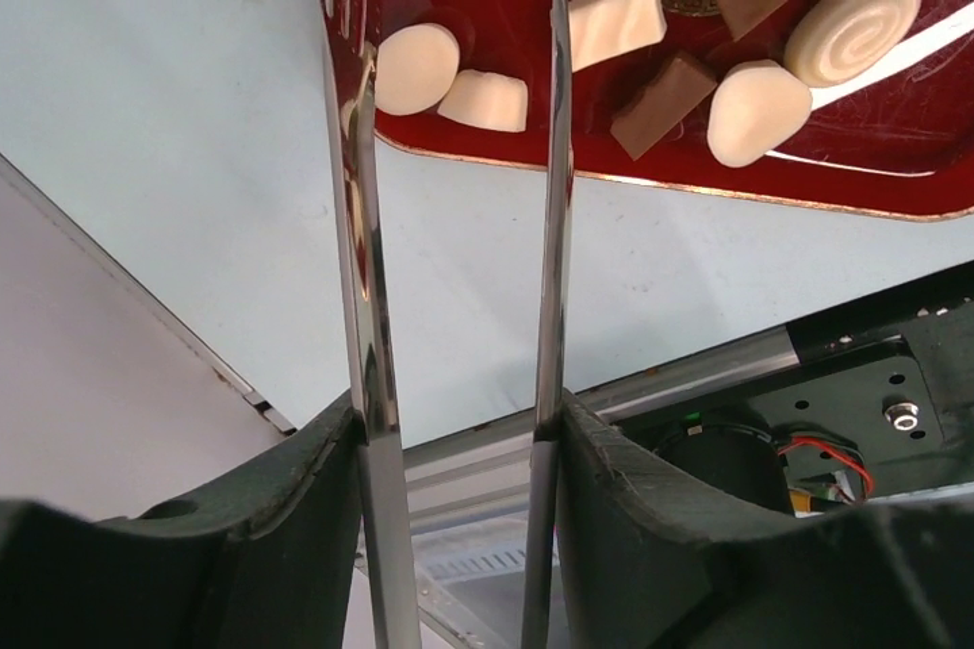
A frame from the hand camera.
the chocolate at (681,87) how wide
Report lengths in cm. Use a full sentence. To grasp the chocolate at (681,87), the gripper must open about 1.7 cm.
